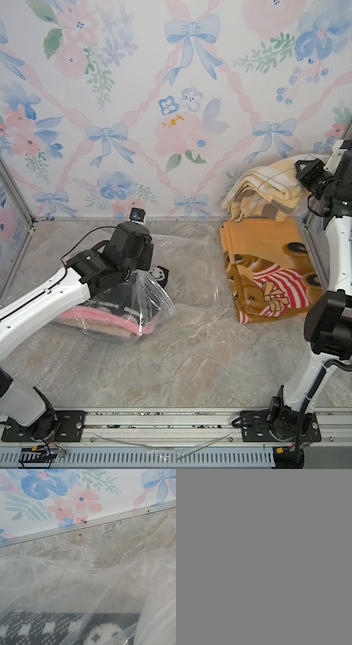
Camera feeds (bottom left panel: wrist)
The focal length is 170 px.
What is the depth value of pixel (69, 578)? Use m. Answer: That's 0.441 metres.
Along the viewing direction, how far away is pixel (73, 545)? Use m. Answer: Around 0.489 metres.
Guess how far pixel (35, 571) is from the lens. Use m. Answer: Close to 0.485 metres.
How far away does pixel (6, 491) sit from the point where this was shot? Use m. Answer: Pixel (6, 491) sits about 0.478 metres away.
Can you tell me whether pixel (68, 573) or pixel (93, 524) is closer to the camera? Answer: Pixel (68, 573) is nearer.
